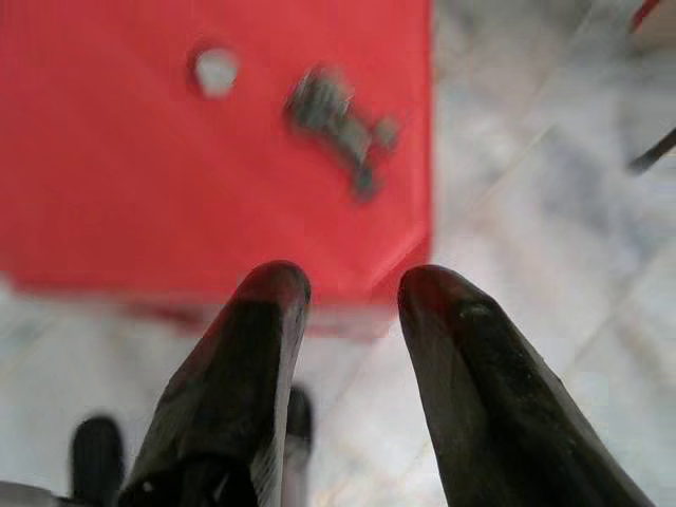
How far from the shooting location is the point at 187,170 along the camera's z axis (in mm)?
247

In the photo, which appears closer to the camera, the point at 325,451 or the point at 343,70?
the point at 343,70

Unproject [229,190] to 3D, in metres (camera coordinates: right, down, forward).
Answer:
(-0.063, -0.035, 0.245)

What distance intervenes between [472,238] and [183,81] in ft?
1.750

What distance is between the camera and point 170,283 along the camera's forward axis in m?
0.237

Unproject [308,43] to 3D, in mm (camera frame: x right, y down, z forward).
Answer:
(-18, -128, 261)

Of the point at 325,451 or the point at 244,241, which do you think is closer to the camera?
the point at 244,241

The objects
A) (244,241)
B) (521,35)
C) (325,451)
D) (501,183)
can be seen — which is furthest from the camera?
(521,35)

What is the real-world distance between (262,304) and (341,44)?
23.4cm

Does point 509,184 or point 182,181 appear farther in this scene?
point 509,184

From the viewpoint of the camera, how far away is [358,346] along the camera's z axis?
0.653 metres

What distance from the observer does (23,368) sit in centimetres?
63.8

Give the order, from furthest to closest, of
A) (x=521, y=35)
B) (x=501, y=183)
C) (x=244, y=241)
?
(x=521, y=35) > (x=501, y=183) > (x=244, y=241)

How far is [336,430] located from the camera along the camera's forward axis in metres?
0.632

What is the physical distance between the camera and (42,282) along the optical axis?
237mm

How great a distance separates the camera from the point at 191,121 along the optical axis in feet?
0.825

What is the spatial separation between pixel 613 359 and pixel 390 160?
0.618 meters

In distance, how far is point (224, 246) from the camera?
240 millimetres

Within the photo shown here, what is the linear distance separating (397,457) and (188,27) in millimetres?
601

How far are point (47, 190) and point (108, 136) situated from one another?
0.152 feet

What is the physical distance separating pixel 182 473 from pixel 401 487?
65.0 cm

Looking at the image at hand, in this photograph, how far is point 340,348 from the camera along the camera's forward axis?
2.138 feet

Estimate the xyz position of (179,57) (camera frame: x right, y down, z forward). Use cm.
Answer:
(-9.8, -11.9, 25.9)
